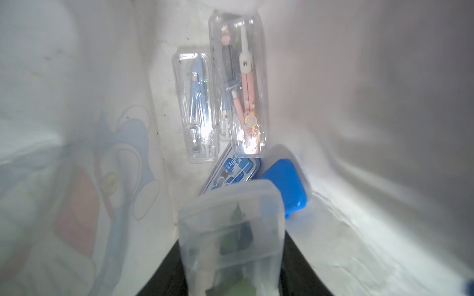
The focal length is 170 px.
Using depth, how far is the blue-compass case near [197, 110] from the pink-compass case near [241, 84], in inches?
2.5 in
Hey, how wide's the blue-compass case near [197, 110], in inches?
1.5 in
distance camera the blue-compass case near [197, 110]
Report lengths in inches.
8.2 in
